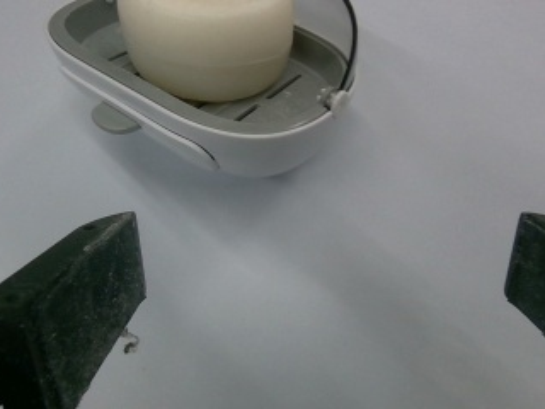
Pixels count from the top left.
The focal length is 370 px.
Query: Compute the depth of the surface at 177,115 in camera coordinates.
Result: 13.5 centimetres
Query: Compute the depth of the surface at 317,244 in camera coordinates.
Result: 16.1 centimetres
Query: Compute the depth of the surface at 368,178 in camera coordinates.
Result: 16.9 centimetres
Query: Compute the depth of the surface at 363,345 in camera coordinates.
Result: 14.4 centimetres
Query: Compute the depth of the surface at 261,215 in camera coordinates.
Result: 17.1 centimetres
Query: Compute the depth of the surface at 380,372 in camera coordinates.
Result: 13.9 centimetres
